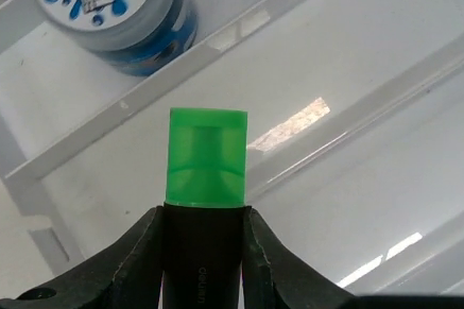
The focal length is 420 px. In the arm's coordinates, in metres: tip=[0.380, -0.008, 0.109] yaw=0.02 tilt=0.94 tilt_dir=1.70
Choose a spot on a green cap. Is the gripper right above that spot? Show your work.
Green cap: at (206, 151)
Spot straight below the gripper: (204, 220)
Gap right in the picture ~ 0.002 m
Gap up in the picture ~ 0.024 m
Picture right, in the arm's axes = (cos(yaw), sin(yaw)) = (cos(0.02), sin(0.02)) = (1.000, 0.020)
Picture up, in the arm's axes = (-sin(yaw), cos(yaw)) = (-0.020, 1.000)
Move = gap right * picture right + gap up * picture up = 0.002 * (1.000, 0.020) + 0.024 * (-0.020, 1.000) = (0.002, 0.024) m
New position = tip + move = (0.380, -0.008) + (0.002, 0.024) = (0.382, 0.016) m
Length of the move = sqrt(0.002**2 + 0.024**2) = 0.024 m
Lined up (within 0.02 m)? 0.024 >= 0.02, so no
